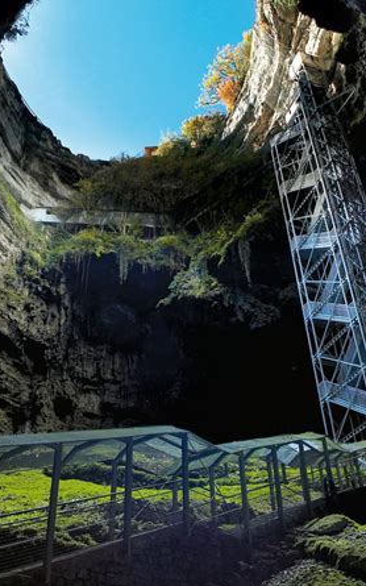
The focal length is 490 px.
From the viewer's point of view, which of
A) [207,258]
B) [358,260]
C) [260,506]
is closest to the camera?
[260,506]

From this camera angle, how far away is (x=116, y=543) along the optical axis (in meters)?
8.18

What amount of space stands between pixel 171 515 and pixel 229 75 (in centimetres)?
3068

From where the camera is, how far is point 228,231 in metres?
25.6

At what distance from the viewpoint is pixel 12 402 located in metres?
17.7

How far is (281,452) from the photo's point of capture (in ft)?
46.1

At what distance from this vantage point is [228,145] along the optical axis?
2985 centimetres

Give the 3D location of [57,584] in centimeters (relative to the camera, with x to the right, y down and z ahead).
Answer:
(-182, 422, 699)

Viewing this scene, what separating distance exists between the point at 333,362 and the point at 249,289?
5.35 metres

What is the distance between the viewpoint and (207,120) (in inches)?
1307

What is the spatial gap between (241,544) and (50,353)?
42.2ft

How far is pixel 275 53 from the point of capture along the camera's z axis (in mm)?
27725

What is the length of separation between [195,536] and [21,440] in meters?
4.36

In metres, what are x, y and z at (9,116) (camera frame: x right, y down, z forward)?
(-8.73, -8.86, 25.04)

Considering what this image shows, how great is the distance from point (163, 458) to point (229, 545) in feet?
10.0

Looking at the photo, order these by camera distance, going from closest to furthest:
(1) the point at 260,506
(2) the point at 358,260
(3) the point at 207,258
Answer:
1. (1) the point at 260,506
2. (2) the point at 358,260
3. (3) the point at 207,258

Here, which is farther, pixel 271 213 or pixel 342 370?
pixel 271 213

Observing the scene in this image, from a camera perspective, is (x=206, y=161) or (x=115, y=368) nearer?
(x=115, y=368)

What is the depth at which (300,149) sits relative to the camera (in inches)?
1007

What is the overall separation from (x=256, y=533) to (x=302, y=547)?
1.02m

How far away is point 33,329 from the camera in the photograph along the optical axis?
67.0 feet

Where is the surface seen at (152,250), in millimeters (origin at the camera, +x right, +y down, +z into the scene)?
(-1584, -2114, 25231)
